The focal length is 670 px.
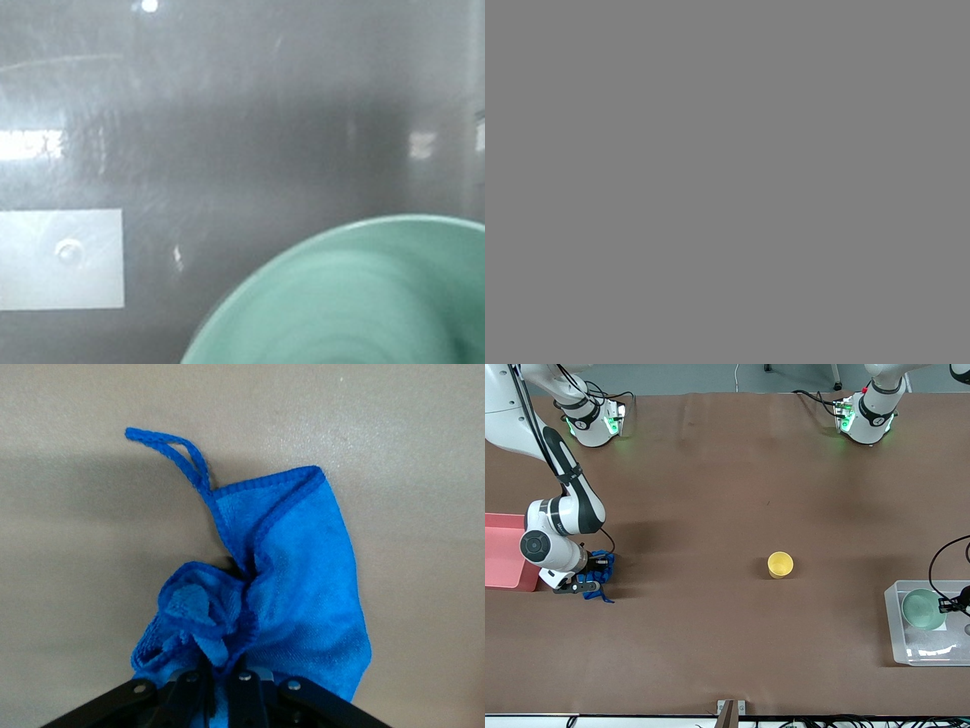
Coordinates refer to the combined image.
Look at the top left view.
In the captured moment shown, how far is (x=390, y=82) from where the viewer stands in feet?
0.786

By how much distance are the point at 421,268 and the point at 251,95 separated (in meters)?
0.085

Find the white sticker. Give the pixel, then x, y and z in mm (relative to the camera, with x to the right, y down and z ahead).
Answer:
(61,257), at (-63, 26, 229)

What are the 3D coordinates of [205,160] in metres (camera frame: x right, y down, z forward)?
(-0.013, -0.007, 0.233)

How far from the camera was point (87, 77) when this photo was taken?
0.228m

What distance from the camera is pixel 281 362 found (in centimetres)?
19.2

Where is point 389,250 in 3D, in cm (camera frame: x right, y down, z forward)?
(3.9, 1.9, 18.3)

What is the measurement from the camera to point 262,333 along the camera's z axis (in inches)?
7.49

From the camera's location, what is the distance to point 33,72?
0.740 feet

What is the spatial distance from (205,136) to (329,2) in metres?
0.062

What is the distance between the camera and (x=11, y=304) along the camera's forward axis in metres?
0.228

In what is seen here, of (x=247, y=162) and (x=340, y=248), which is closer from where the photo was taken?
(x=340, y=248)

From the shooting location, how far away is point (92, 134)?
0.229m

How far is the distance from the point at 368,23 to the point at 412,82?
0.026 meters

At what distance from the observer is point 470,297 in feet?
0.598

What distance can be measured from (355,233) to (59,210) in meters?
0.109

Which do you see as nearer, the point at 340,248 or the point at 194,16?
the point at 340,248
